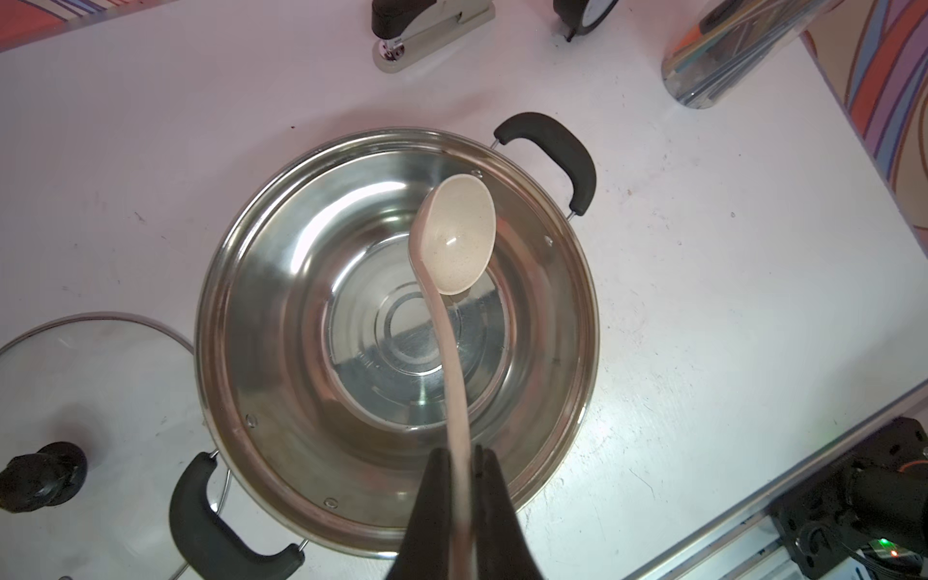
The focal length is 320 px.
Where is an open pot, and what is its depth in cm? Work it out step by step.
Pixel: (241, 282)
Endpoints: (203, 408), (587, 263)
Size in the image = sqrt((587 - 203)**2 + (408 - 263)**2) = 410 px
True size ~ 26.4 cm
Depth = focal length * true size / size in the image = 320 * 26.4 / 410 = 20.6 cm
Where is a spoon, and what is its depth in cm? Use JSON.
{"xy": [454, 236], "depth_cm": 26.0}
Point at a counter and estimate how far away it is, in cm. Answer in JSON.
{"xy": [703, 301], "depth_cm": 35.9}
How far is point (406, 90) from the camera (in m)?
0.365
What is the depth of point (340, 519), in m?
0.199
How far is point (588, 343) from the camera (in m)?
0.233
